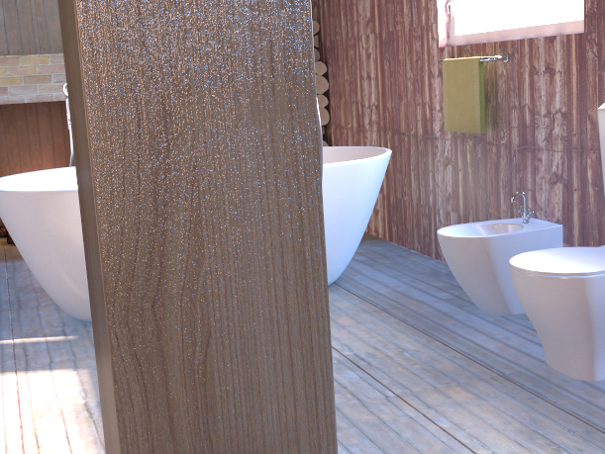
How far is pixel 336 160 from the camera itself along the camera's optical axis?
16.1ft

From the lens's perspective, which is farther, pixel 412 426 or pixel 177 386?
pixel 412 426

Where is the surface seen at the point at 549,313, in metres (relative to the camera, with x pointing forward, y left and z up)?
(2.86, -0.81, -0.28)

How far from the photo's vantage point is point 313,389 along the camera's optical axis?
1.05 m

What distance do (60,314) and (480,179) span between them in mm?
2146

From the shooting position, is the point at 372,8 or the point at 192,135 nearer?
the point at 192,135

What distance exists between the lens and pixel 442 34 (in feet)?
15.1

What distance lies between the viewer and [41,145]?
727cm

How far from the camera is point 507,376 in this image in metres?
3.01

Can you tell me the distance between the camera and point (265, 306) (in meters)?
1.02

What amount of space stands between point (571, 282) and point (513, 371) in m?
0.44

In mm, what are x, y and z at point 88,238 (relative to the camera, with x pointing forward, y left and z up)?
(1087, 262, -14)

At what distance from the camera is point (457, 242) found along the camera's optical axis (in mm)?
3605

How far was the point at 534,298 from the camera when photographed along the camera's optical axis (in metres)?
2.87

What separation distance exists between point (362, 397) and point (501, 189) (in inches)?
64.3

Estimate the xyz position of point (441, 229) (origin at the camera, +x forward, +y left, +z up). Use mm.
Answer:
(3777, -600, -13)

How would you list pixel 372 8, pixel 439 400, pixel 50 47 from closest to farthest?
pixel 439 400, pixel 372 8, pixel 50 47

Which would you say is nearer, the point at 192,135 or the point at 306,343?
the point at 192,135

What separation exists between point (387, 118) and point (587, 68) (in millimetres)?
2012

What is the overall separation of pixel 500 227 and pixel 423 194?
1.16 meters

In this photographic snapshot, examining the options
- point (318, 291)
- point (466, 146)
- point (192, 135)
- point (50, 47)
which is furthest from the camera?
point (50, 47)

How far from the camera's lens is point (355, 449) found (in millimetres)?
2514

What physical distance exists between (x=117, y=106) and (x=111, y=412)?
0.37m
